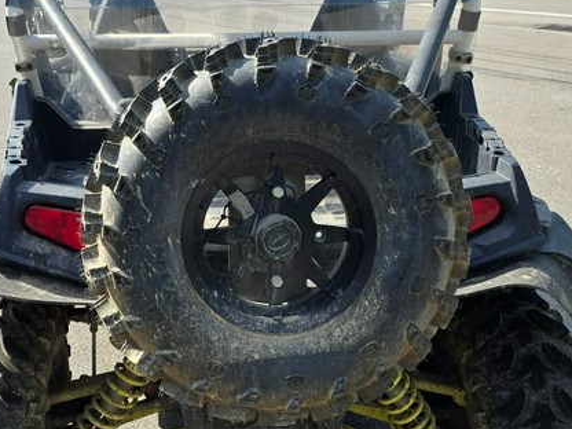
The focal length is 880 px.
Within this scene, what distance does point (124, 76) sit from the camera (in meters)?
3.59

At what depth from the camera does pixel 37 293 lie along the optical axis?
2381 millimetres

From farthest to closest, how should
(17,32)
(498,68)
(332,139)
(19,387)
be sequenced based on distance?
(498,68), (17,32), (19,387), (332,139)

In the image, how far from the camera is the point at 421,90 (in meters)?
3.27

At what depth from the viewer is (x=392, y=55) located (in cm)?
370

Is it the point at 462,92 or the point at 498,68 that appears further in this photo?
the point at 498,68

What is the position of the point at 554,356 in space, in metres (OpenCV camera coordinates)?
(0.80, 0.43, 2.68)

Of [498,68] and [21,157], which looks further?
[498,68]

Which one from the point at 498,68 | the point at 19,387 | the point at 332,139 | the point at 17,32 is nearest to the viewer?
the point at 332,139

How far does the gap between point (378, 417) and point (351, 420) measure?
3.43 feet

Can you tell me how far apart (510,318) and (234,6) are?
1909 millimetres

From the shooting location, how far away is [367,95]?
206 cm

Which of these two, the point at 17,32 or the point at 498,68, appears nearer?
the point at 17,32

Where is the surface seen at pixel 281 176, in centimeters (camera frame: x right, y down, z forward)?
(-1, -9, 218)

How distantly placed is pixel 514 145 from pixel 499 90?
2.61 m

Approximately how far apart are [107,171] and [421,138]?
2.42 feet

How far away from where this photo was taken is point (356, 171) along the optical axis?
2.09 m

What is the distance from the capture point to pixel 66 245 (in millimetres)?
2540

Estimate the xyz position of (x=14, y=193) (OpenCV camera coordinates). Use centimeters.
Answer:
(-81, -6, 255)

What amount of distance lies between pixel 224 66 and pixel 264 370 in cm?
72

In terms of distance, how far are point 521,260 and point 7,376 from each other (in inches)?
61.0

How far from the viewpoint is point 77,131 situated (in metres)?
3.50

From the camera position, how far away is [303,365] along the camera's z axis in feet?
6.87
